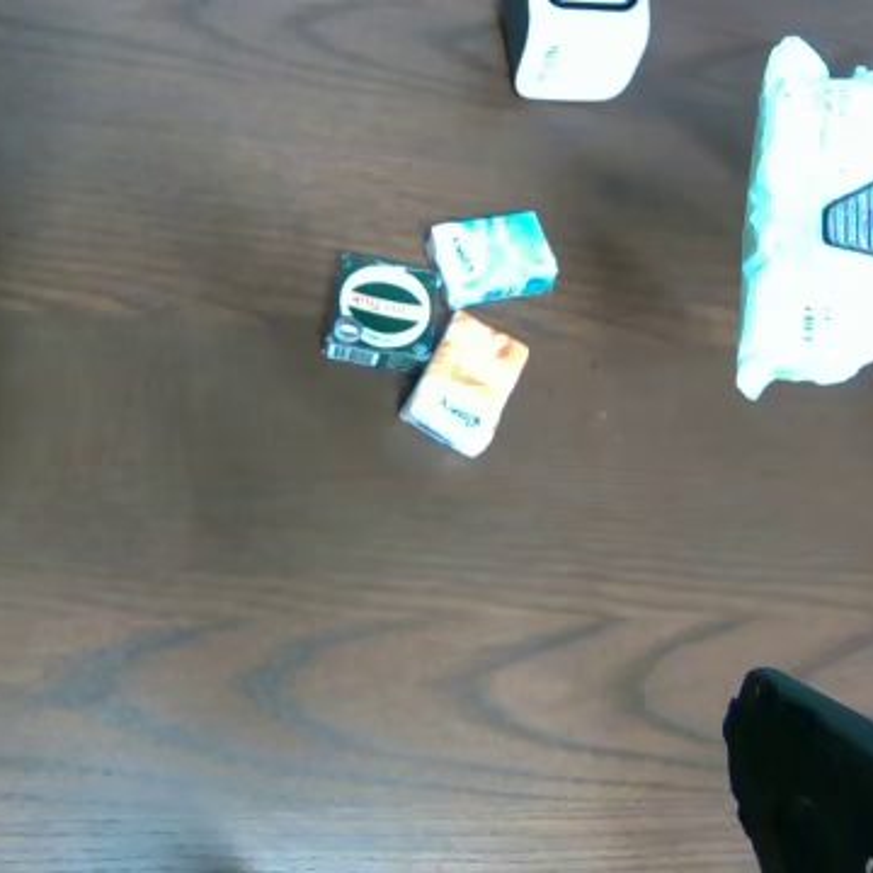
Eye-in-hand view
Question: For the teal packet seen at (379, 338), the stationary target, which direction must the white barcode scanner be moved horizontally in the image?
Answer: Left

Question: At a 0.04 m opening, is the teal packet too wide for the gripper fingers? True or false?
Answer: True

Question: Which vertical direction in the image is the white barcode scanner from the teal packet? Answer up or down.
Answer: Up

